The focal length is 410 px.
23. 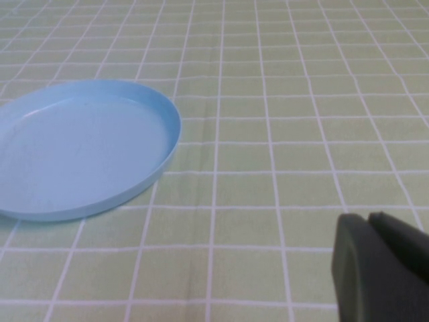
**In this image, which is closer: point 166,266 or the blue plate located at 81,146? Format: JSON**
{"estimate": "point 166,266"}

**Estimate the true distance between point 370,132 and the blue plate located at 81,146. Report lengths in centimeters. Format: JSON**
{"estimate_cm": 27.2}

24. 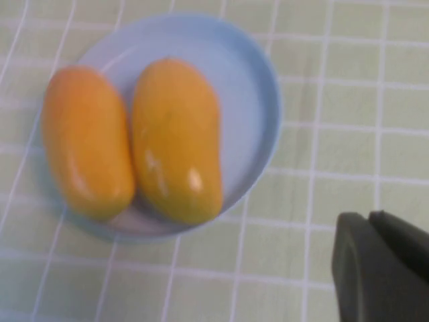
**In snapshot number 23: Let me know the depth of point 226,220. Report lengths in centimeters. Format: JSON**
{"estimate_cm": 31.1}

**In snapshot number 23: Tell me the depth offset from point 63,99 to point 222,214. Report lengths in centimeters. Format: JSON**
{"estimate_cm": -11.9}

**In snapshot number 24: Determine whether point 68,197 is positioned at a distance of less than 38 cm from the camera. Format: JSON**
{"estimate": true}

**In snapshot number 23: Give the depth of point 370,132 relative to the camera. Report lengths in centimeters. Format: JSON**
{"estimate_cm": 38.8}

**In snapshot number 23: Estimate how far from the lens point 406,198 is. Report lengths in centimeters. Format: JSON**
{"estimate_cm": 32.3}

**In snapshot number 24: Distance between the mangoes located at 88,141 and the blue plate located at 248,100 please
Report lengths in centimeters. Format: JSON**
{"estimate_cm": 14.1}

